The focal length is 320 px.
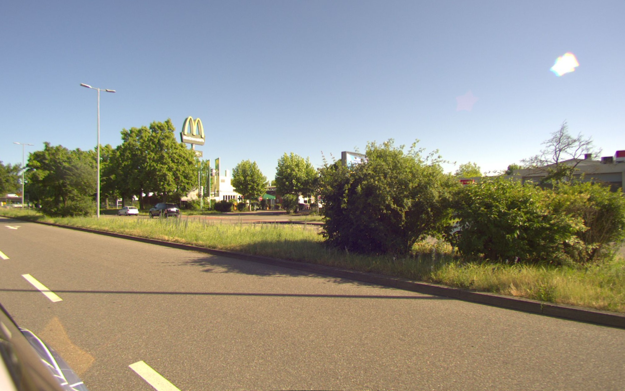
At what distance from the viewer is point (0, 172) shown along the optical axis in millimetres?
64795

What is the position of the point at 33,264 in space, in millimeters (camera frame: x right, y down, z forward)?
(-6753, 1683, 7990)

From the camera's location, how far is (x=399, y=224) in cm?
735

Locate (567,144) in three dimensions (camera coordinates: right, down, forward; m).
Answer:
(16.58, -3.10, 20.73)

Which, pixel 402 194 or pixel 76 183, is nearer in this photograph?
pixel 402 194

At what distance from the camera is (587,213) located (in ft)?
17.6

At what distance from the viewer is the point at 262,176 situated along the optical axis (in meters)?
52.2

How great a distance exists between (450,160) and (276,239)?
530 centimetres

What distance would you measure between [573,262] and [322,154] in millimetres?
4994

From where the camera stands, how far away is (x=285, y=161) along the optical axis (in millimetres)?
43730

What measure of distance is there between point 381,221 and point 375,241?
0.63m

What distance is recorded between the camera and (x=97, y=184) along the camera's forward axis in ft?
82.3

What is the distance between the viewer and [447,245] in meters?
7.96

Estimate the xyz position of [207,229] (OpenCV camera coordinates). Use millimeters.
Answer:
(-3942, 1329, 12829)

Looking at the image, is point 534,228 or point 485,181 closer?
point 534,228

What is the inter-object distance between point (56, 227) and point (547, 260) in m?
25.5

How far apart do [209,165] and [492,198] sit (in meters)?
57.2

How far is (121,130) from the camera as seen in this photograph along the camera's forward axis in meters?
64.2

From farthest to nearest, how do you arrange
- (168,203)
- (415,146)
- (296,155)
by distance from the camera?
1. (168,203)
2. (296,155)
3. (415,146)

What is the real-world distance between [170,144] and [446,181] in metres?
61.4

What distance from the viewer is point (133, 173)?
220 feet

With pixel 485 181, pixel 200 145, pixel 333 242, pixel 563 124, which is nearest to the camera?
pixel 485 181

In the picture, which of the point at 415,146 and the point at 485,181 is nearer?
the point at 485,181
